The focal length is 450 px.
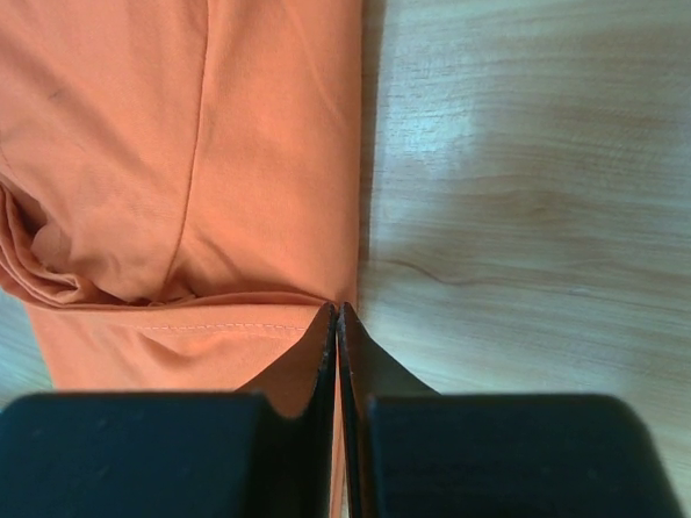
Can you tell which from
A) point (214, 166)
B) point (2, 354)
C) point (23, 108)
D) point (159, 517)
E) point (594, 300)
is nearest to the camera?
point (159, 517)

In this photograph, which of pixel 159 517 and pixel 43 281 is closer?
pixel 159 517

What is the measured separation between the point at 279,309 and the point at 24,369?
1.101 feet

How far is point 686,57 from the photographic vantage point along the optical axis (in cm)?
8.7

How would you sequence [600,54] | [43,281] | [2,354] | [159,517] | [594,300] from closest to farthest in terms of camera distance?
1. [159,517]
2. [600,54]
3. [594,300]
4. [43,281]
5. [2,354]

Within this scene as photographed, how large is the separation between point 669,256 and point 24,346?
40.6 centimetres

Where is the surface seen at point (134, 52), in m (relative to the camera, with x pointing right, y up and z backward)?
(-0.062, 0.060, -0.129)

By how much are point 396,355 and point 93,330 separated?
0.175 meters

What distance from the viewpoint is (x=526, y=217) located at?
11.7 cm

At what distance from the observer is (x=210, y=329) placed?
16.9cm

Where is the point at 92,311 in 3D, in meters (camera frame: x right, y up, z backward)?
(-0.107, -0.022, -0.187)

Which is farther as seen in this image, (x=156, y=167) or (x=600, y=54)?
(x=156, y=167)

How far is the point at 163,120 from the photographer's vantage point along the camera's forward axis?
0.450 ft

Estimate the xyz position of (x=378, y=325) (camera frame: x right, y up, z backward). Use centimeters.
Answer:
(1.1, -2.3, -15.9)

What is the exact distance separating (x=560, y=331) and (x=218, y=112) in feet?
0.382

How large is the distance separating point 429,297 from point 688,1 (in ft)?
0.305

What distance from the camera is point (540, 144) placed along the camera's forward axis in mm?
107

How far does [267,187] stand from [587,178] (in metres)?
0.086

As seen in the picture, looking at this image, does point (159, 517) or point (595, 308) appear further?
point (595, 308)

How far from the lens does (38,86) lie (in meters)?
0.153

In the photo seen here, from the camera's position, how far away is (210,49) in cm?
12.1

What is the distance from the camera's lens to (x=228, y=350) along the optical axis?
17.5cm

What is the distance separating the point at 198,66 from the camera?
0.125m
